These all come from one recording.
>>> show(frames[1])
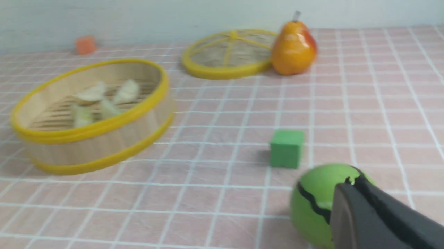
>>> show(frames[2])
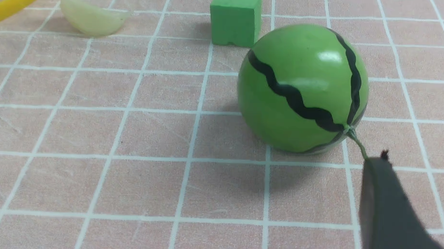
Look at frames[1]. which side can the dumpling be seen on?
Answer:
Left.
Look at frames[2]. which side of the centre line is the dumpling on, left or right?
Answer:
Left.
